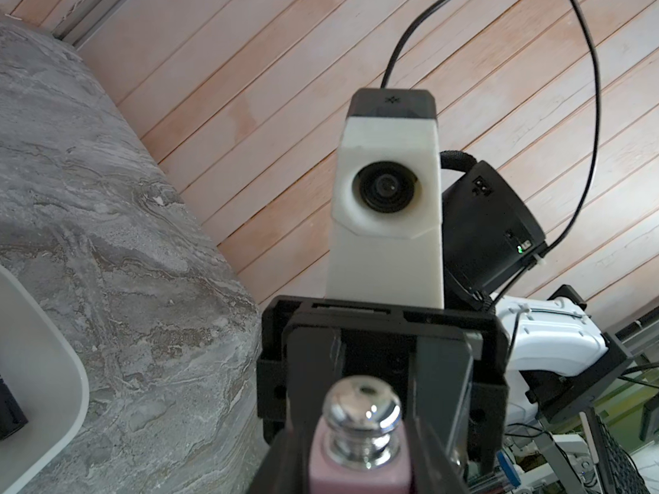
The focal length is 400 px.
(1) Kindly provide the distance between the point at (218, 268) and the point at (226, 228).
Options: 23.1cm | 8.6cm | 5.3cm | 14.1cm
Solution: 8.6cm
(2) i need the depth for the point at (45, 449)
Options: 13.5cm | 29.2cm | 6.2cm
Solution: 29.2cm
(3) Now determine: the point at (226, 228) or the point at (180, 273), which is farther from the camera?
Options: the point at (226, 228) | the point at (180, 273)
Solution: the point at (226, 228)
